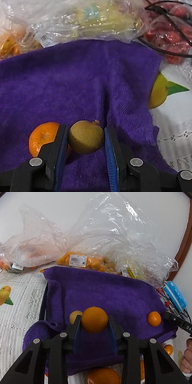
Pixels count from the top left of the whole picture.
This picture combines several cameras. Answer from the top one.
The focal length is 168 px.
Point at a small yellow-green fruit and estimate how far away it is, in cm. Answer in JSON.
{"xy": [85, 137], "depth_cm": 10.7}
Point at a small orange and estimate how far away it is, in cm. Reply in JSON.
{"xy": [42, 139], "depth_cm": 13.7}
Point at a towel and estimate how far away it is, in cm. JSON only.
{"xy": [34, 93], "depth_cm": 22.6}
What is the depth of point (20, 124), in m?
0.19
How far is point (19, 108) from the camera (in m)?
0.21
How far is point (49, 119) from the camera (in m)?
0.19
